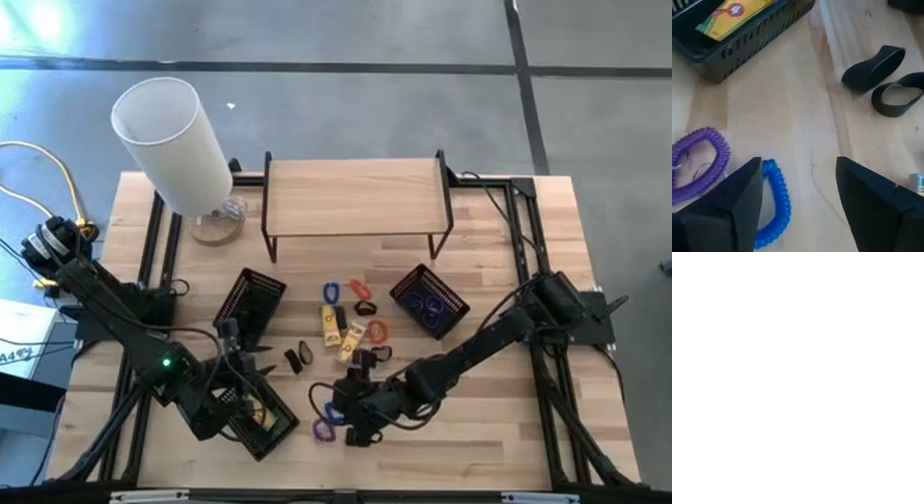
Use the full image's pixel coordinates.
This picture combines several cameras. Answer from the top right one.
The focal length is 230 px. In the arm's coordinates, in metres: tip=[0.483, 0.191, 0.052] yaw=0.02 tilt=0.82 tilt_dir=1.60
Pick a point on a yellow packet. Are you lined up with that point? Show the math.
Yellow packet: at (729, 15)
Going straight down, the gripper lands at: (798, 187)
Gap right in the image ≈ -0.057 m
Gap up in the image ≈ 0.143 m
Image right, in the arm's axes = (cos(yaw), sin(yaw)) = (cos(0.02), sin(0.02)) = (1.000, 0.020)
Image up, in the arm's axes = (-sin(yaw), cos(yaw)) = (-0.020, 1.000)
Move = gap right × image right + gap up × image up = -0.057 × (1.000, 0.020) + 0.143 × (-0.020, 1.000) = (-0.060, 0.142) m
Target = tip + move = (0.483, 0.191) + (-0.060, 0.142) = (0.423, 0.333) m
Length of the move = √((-0.060)² + 0.142²) = 0.154 m
Lined up (within 0.02 m)? 0.154 ≥ 0.02, so no
